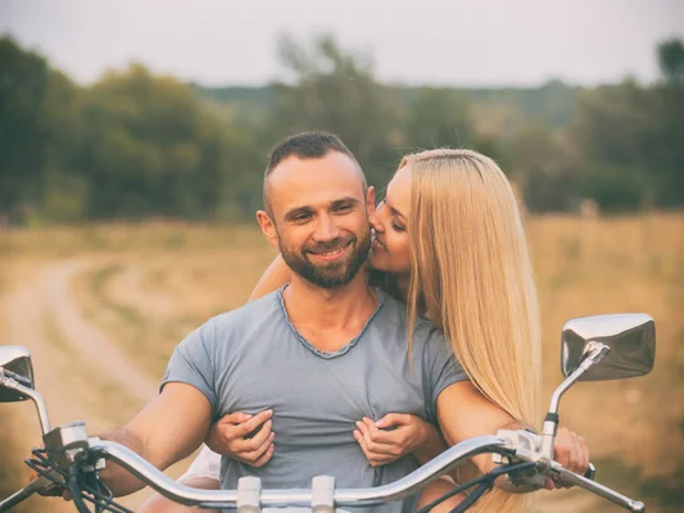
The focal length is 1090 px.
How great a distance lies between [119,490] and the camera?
2.63m

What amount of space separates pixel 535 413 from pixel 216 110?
27679 mm

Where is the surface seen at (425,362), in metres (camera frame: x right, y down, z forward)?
(0.22, 0.28, 2.91)

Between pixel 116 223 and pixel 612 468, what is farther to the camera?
pixel 116 223

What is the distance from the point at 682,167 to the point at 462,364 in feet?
62.1

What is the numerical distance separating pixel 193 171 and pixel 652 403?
1941cm

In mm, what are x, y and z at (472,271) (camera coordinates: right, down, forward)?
(353, 40, 2943)

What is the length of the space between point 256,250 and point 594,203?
864 centimetres

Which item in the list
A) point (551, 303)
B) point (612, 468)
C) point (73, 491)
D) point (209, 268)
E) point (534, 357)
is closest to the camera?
point (73, 491)

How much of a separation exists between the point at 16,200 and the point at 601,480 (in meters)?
17.6

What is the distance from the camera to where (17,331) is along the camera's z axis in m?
16.2

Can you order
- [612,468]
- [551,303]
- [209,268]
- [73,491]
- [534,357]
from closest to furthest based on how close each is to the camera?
[73,491] < [534,357] < [612,468] < [551,303] < [209,268]

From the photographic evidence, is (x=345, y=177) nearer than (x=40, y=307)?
Yes

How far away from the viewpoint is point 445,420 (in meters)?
2.84

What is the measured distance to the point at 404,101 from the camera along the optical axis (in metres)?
21.7

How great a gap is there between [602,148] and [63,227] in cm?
1240

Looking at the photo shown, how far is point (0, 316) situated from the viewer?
58.2 ft

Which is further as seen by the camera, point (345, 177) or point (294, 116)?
point (294, 116)

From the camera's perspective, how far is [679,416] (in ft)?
34.8

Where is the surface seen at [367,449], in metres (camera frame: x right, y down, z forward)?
(0.07, 0.50, 2.80)

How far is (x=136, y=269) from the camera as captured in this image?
84.9ft

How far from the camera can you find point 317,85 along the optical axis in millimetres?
26467

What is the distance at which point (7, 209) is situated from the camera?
23.0 meters
